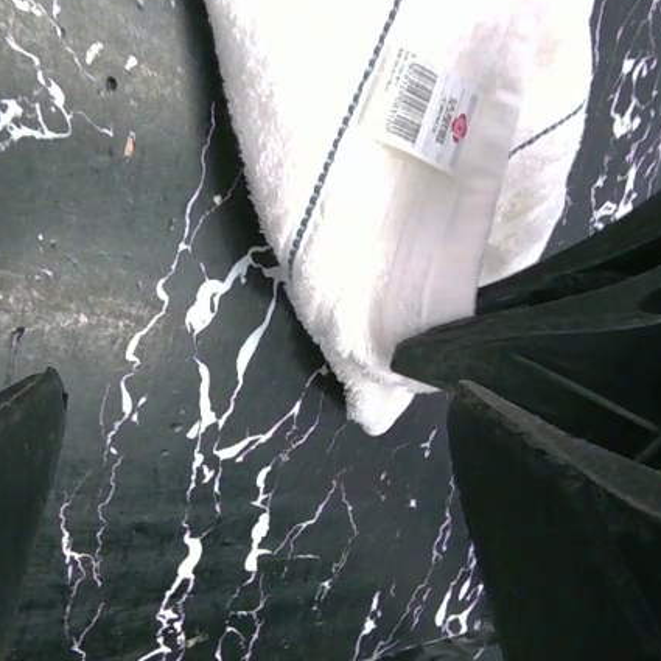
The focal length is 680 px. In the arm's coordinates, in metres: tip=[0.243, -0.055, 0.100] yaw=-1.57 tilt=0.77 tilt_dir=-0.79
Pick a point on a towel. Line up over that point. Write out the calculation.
Towel: pixel (402, 38)
Where the gripper would land: (103, 275)
Error right in the image ~ 0.083 m
Error up in the image ~ 0.071 m
Image right, in the arm's axes = (cos(yaw), sin(yaw)) = (cos(-1.57), sin(-1.57)) = (0.001, -1.000)
Image up, in the arm's axes = (-sin(yaw), cos(yaw)) = (1.000, 0.001)
Move = error right * image right + error up * image up = 0.083 * (0.001, -1.000) + 0.071 * (1.000, 0.001) = (0.071, -0.083) m
New position = tip + move = (0.243, -0.055) + (0.071, -0.083) = (0.314, -0.138) m
Length of the move = sqrt(0.071**2 + (-0.083)**2) = 0.109 m
Lined up to begin with (within 0.02 m)? 0.109 >= 0.02, so no
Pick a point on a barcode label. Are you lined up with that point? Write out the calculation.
Barcode label: pixel (411, 101)
Where the gripper would land: (103, 275)
Error right in the image ~ 0.086 m
Error up in the image ~ 0.052 m
Image right, in the arm's axes = (cos(yaw), sin(yaw)) = (cos(-1.57), sin(-1.57)) = (0.001, -1.000)
Image up, in the arm's axes = (-sin(yaw), cos(yaw)) = (1.000, 0.001)
Move = error right * image right + error up * image up = 0.086 * (0.001, -1.000) + 0.052 * (1.000, 0.001) = (0.052, -0.086) m
New position = tip + move = (0.243, -0.055) + (0.052, -0.086) = (0.295, -0.141) m
Length of the move = sqrt(0.052**2 + (-0.086)**2) = 0.100 m
Lined up (within 0.02 m)? 0.100 >= 0.02, so no
